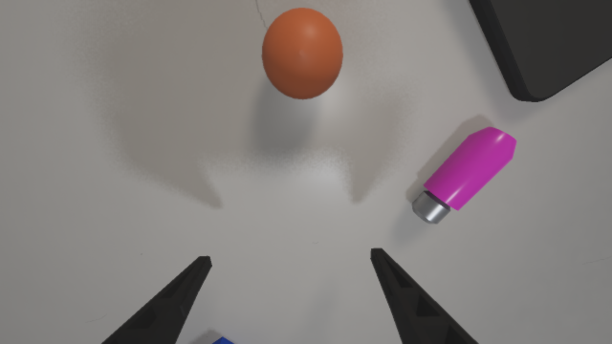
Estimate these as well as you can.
I want to know the distance between the gripper fingertips and the plug. In centimetres, please. -> 8.9
alignment move for the ball, in centimetres? Count left and up as positive. -> (-0.6, +8.3)
To grab the spot at column 464, row 180, do I steer left or right? -> right
